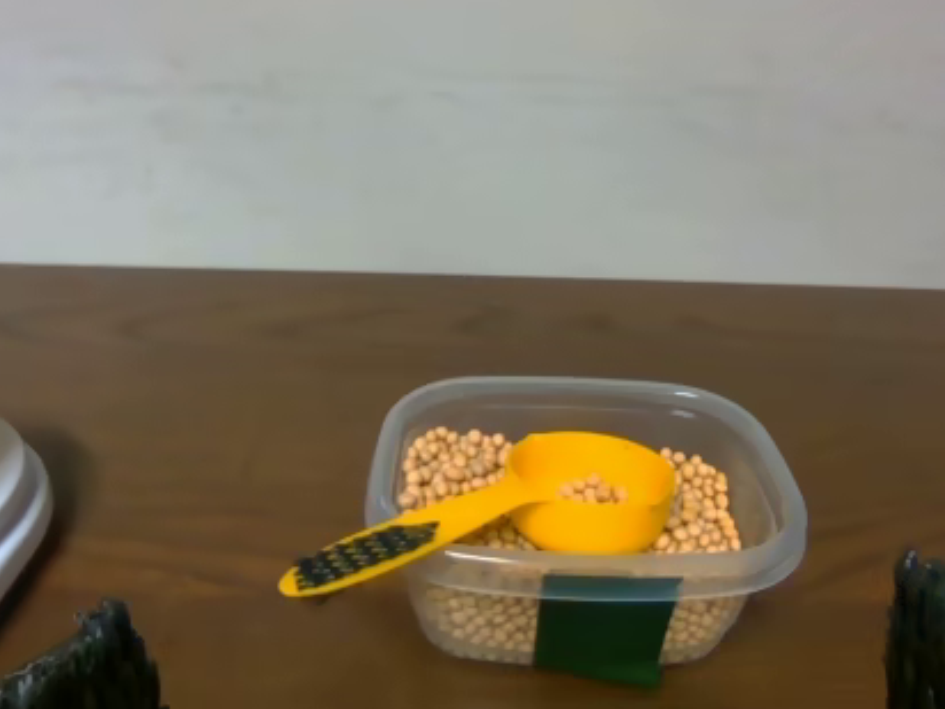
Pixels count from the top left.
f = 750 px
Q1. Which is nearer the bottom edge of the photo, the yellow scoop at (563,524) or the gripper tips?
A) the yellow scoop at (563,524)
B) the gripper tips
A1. B

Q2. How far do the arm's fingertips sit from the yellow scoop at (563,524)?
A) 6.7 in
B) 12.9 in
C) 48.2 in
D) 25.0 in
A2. A

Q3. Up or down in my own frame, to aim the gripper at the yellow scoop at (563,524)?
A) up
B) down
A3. B

